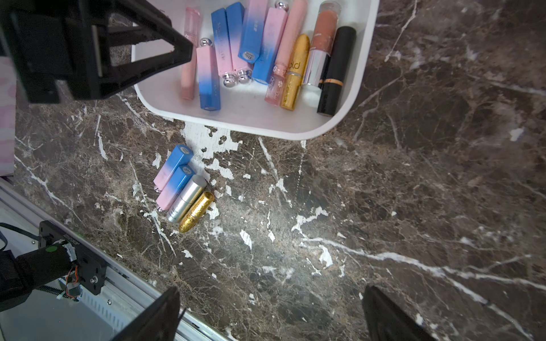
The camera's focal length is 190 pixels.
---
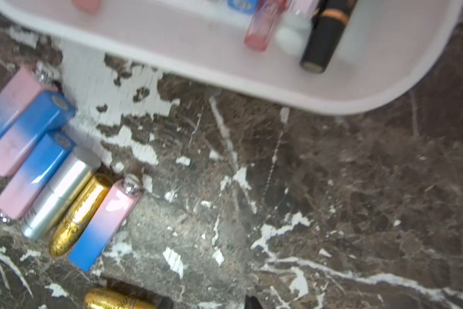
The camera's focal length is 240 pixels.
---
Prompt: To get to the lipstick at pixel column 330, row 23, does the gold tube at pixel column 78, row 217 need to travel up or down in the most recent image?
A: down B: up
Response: B: up

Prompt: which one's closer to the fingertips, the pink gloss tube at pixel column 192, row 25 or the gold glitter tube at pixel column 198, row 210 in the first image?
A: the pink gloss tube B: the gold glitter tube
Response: B: the gold glitter tube

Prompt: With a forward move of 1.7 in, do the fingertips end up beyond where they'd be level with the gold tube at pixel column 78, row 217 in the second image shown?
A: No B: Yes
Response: A: No

